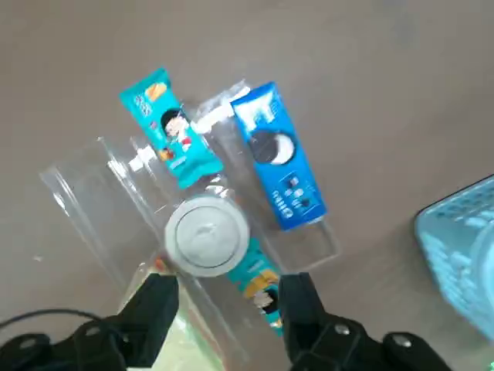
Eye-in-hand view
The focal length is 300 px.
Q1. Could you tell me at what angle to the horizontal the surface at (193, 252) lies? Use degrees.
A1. about 12 deg

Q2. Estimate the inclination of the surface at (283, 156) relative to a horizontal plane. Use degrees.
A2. about 1 deg

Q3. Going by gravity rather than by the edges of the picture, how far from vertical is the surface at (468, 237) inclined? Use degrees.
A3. about 19 deg

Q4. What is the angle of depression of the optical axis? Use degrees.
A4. about 83 deg

